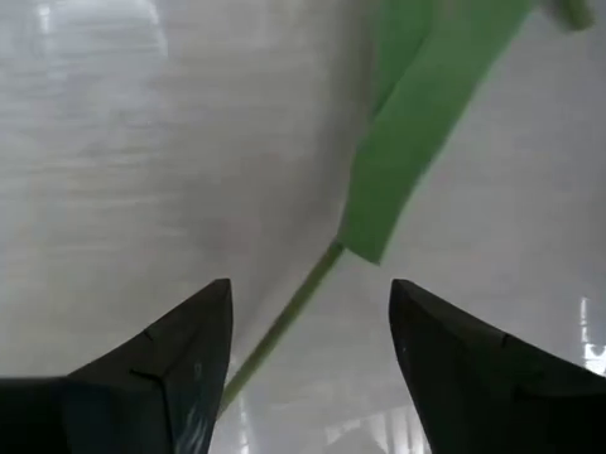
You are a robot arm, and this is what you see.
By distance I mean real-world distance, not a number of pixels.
Distance (the spot at (x=256, y=267), the spot at (x=77, y=265)) ... 2.0 inches.
lens-to-spot at (x=77, y=265) distance ... 4.4 inches.
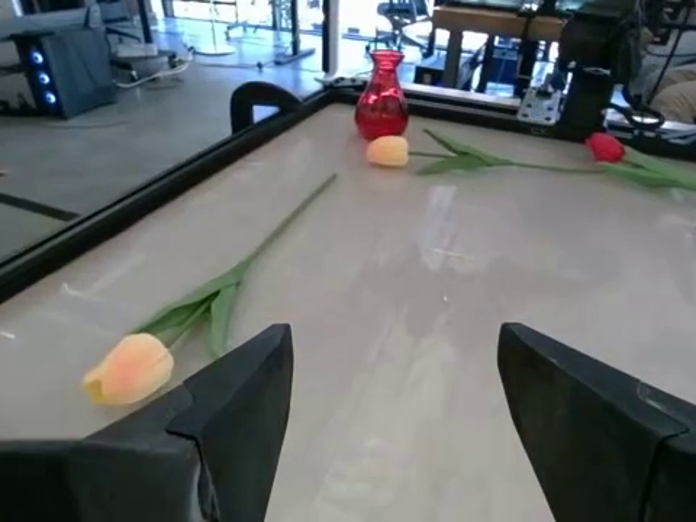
Distance (the spot at (x=470, y=326), the spot at (x=364, y=384)) ... 3.6 inches.
lens-to-spot at (x=535, y=110) distance ... 26.7 inches.
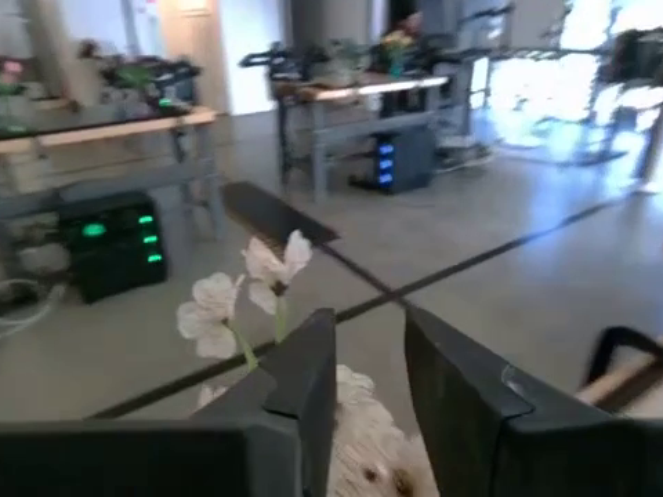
Distance (the spot at (x=260, y=399), the spot at (x=149, y=222)) ... 100.7 inches.
lens-to-spot at (x=217, y=79) distance ... 202.5 inches.
